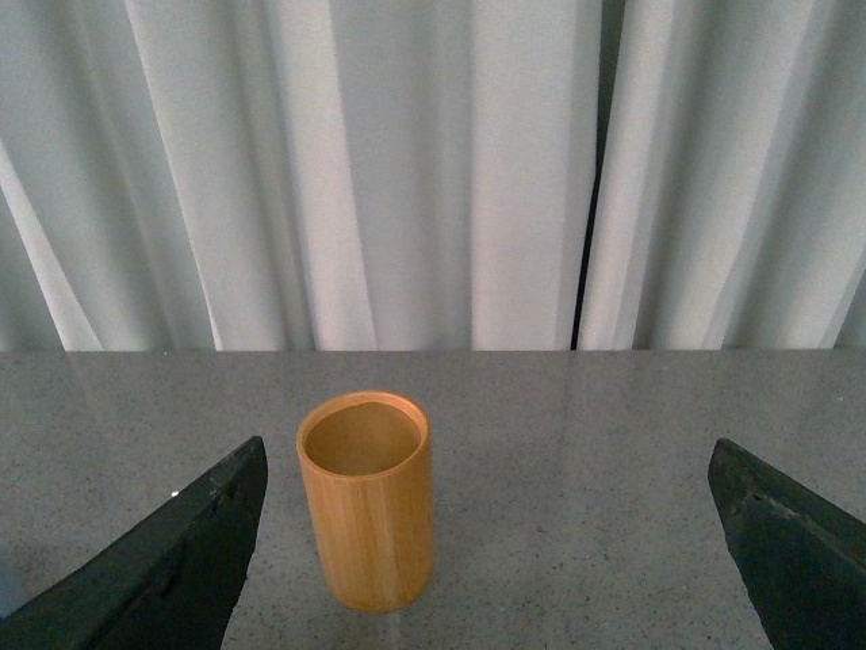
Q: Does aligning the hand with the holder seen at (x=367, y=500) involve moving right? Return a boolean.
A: False
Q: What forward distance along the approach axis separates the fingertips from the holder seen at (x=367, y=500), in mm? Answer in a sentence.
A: The approach-axis offset between the TCP and the holder seen at (x=367, y=500) is 139 millimeters.
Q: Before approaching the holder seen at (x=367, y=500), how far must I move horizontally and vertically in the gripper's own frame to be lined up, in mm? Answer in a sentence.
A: In the gripper's frame, pointing the fingers straight at the holder seen at (x=367, y=500) calls for a shift of 46 millimeters to the left and 165 millimeters down.
